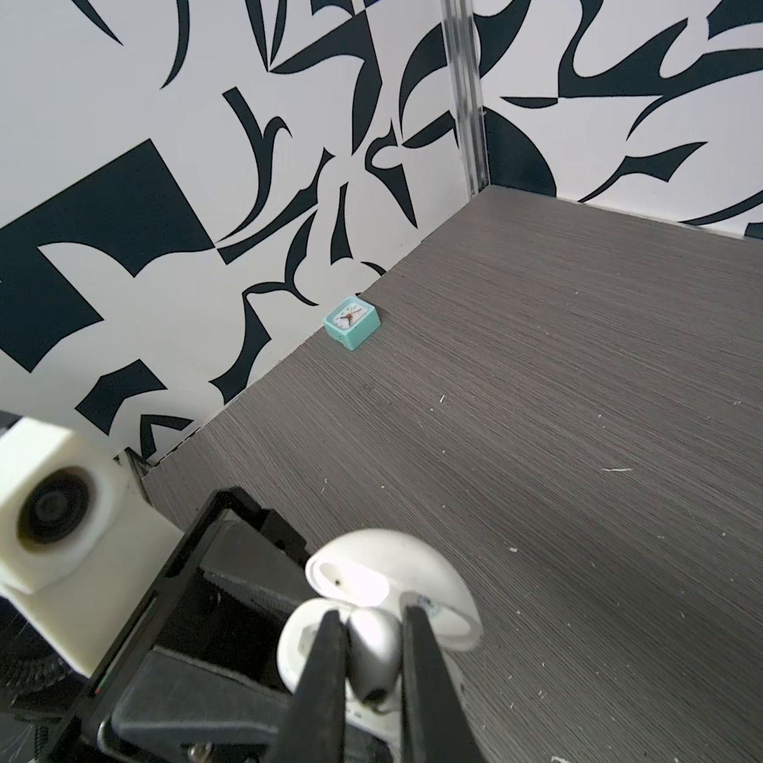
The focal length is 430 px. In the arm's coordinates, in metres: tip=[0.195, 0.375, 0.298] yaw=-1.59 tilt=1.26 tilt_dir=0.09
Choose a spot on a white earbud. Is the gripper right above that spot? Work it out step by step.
White earbud: at (371, 644)
Spot straight below the gripper: (368, 630)
Offset right in the picture: about 0.003 m
Offset up in the picture: about -0.005 m
Picture right, in the arm's axes = (cos(yaw), sin(yaw)) = (cos(-1.59), sin(-1.59)) = (-0.019, -1.000)
Picture up, in the arm's axes = (-sin(yaw), cos(yaw)) = (1.000, -0.019)
Move = offset right * picture right + offset up * picture up = 0.003 * (-0.019, -1.000) + (-0.005) * (1.000, -0.019) = (-0.005, -0.003) m
Target = tip + move = (0.195, 0.375) + (-0.005, -0.003) = (0.190, 0.372) m
Length of the move = sqrt((-0.005)^2 + (-0.003)^2) = 0.006 m
Lined up (within 0.02 m)? 0.006 < 0.02, so yes
